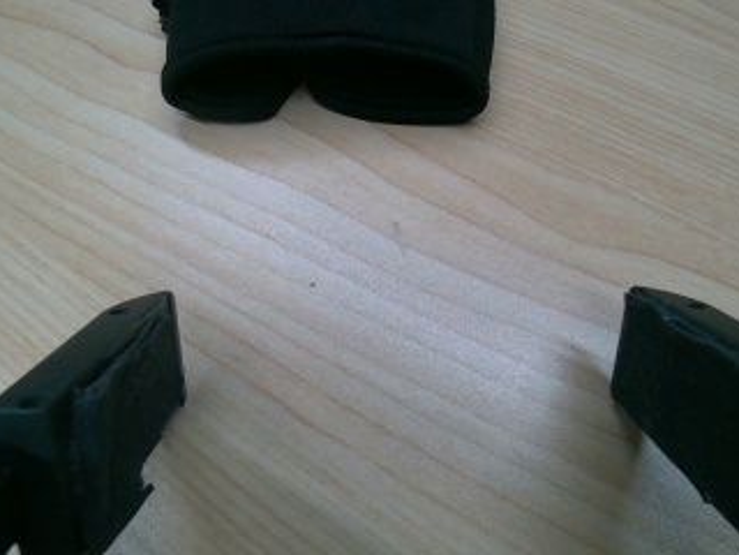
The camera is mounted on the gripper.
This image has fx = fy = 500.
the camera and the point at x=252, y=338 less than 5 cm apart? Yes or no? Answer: no
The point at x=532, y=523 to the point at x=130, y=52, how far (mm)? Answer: around 158 mm
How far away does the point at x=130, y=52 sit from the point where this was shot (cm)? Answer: around 14 cm
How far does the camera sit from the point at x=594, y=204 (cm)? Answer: around 12 cm
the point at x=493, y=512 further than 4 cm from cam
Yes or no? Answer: yes
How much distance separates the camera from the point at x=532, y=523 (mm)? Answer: around 91 mm
